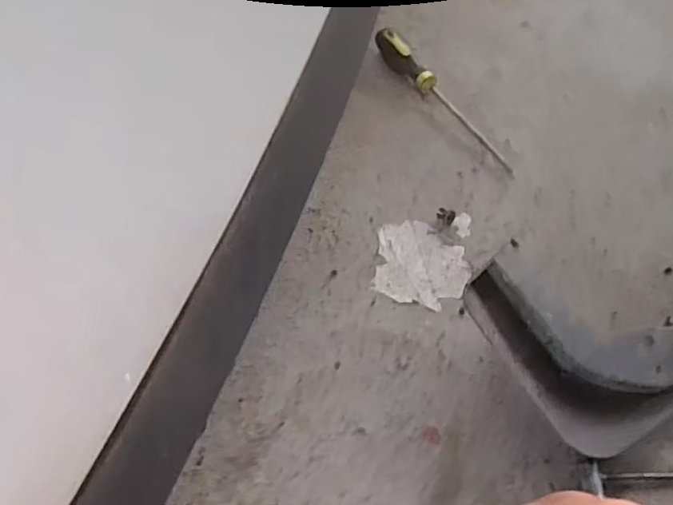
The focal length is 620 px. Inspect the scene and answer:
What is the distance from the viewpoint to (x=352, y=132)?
750mm

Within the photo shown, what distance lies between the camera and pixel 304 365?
2.002ft

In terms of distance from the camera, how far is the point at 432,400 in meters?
0.59

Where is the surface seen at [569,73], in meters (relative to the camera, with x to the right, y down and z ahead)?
(0.291, -0.223, 0.769)

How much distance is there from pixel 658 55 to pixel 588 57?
81 millimetres

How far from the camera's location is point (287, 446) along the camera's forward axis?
22.74 inches

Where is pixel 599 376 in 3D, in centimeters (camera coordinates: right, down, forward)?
(23.9, 11.3, 56.0)

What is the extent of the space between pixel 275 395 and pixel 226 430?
55 mm

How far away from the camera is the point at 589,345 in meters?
0.56

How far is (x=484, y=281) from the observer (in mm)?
575

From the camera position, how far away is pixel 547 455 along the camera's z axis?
56.7 centimetres

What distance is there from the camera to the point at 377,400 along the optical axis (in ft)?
1.96

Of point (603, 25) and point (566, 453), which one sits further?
point (603, 25)

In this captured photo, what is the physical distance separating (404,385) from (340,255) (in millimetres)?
154

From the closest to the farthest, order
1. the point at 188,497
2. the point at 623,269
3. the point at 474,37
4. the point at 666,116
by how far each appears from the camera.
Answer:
the point at 188,497 → the point at 623,269 → the point at 666,116 → the point at 474,37

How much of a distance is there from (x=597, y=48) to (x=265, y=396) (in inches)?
23.32

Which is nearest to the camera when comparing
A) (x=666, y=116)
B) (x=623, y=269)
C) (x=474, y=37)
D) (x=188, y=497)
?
(x=188, y=497)

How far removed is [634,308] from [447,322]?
0.633 feet

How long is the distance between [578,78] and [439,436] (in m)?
0.48

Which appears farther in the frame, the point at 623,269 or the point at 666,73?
the point at 666,73

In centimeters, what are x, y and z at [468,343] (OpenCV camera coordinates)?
(13.2, 9.1, 61.5)

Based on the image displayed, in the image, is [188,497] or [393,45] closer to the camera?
[188,497]

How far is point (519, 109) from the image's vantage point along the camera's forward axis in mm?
747
